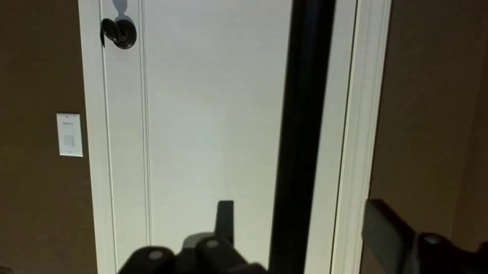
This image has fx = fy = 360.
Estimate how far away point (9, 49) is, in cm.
96.7
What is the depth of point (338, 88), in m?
0.745
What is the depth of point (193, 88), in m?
0.845
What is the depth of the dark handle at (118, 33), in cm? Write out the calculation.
Real size ~ 6.4 cm
Edge pixels: (118, 47), (119, 19)
Size in pixels = sqrt((119 - 118)**2 + (47 - 19)**2) = 28 px
Depth = focal length * real size / size in pixels = 360 * 6.4 / 28 = 82.3 cm
